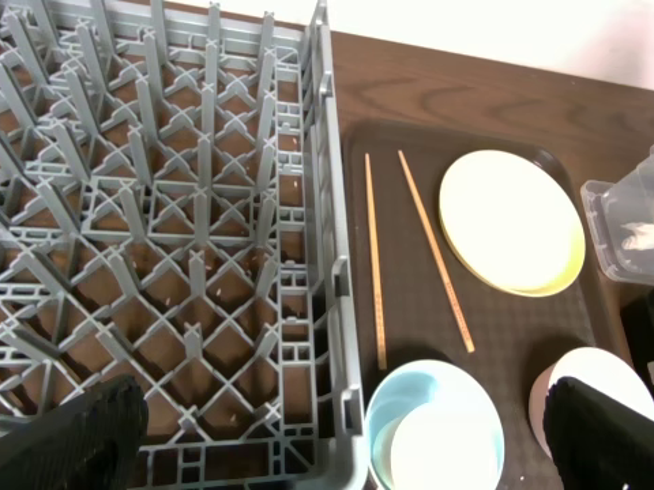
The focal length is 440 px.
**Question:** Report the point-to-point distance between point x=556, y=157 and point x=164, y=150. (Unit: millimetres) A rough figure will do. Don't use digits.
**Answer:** four hundred ninety-one millimetres

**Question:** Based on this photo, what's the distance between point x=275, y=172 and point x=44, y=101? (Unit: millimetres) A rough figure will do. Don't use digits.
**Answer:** two hundred thirty millimetres

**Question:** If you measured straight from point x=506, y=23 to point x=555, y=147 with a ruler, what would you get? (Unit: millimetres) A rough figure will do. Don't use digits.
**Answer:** one hundred eighty millimetres

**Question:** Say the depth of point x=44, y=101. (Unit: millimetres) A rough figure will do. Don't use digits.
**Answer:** four hundred twenty-nine millimetres

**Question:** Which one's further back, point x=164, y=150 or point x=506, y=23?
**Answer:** point x=506, y=23

